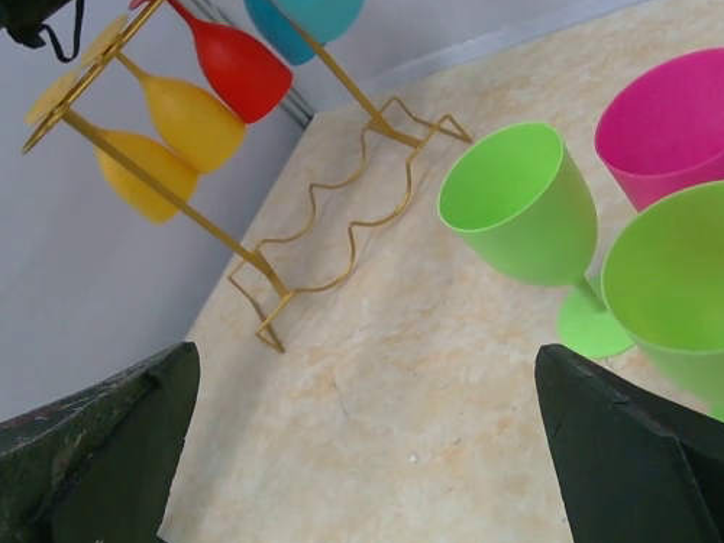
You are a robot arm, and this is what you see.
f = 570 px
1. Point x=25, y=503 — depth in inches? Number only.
3.0
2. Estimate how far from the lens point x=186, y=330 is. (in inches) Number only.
36.7
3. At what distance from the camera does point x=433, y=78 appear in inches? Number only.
32.5
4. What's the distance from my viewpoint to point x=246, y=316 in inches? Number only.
30.8
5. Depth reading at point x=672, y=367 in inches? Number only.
8.9
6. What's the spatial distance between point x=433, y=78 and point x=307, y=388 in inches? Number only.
19.2
